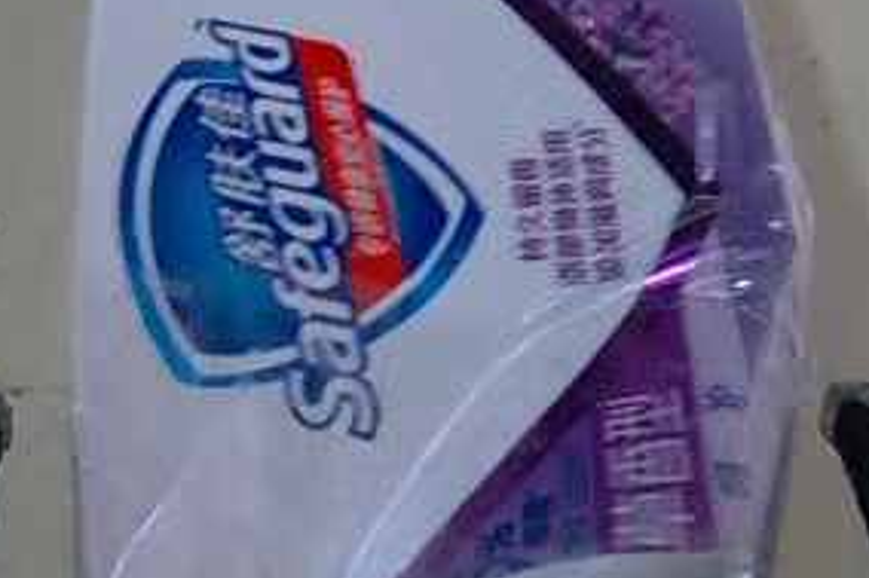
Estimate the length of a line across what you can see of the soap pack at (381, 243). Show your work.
True size ≈ 5.9 cm
Opposite edges: (78, 243), (806, 243)
Apparent size = 806 − 78 = 728 px
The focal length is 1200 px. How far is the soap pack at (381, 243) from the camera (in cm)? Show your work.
Depth = focal length × true size ÷ apparent size = 1200 × 5.9 ÷ 728 = 9.7 cm
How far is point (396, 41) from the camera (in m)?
0.104
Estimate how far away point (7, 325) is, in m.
0.128
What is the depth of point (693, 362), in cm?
9.1
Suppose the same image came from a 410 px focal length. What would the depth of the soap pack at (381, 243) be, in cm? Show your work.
Depth = focal length × true size ÷ apparent size = 410 × 5.9 ÷ 728 = 3.3 cm
